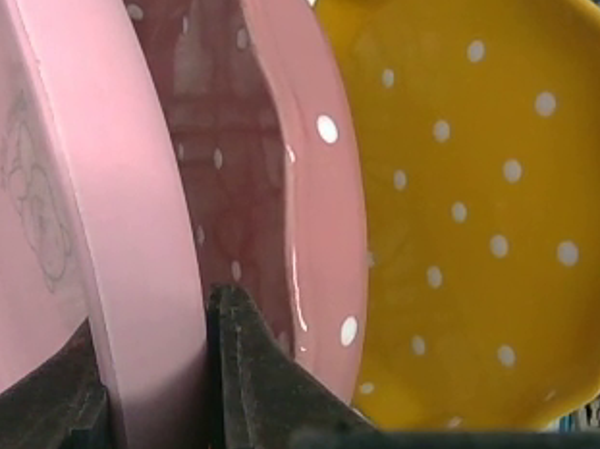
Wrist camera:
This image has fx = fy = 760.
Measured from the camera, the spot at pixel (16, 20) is 8.8 cm away.
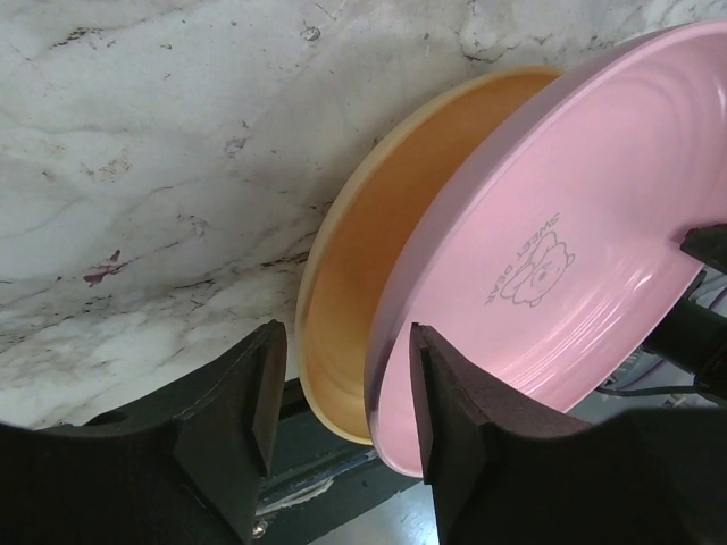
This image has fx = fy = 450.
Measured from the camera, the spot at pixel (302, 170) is 16.7 cm away.
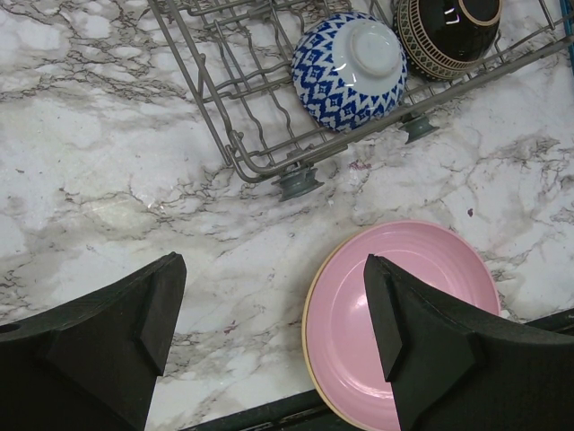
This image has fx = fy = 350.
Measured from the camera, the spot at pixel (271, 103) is 34.3 cm away.
